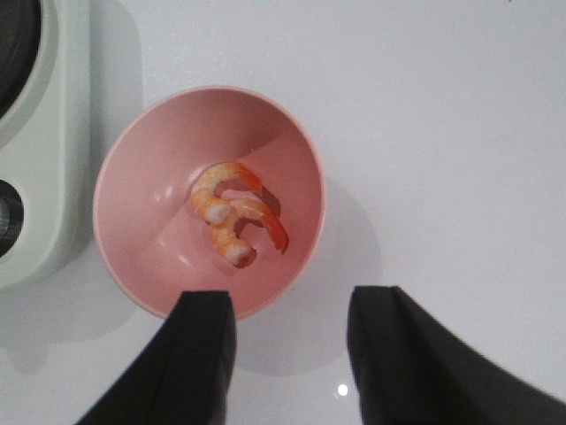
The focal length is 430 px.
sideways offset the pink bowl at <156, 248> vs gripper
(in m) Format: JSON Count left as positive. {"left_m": 0.083}
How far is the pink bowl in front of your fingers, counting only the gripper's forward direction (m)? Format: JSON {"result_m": 0.149}
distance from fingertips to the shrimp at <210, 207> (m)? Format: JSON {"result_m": 0.168}
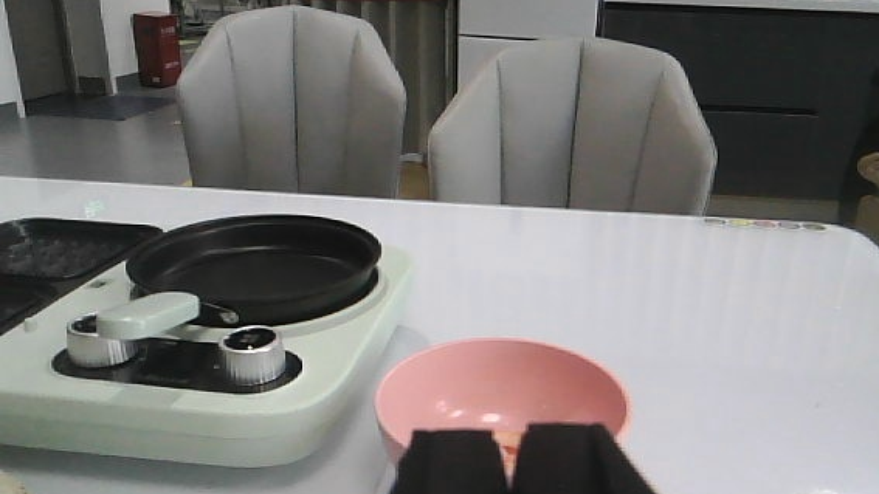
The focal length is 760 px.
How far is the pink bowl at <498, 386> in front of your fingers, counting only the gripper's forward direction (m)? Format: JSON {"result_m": 0.293}
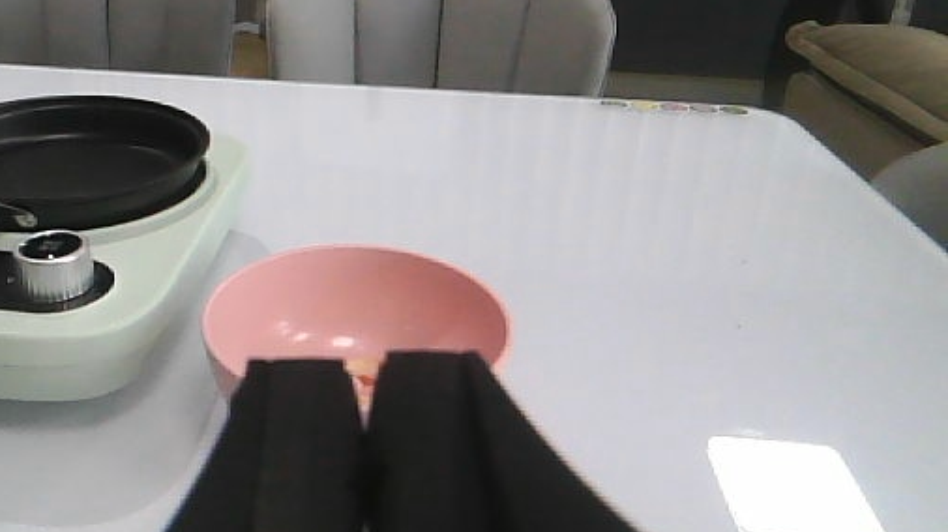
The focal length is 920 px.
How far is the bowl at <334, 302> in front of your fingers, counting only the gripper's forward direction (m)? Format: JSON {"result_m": 0.292}
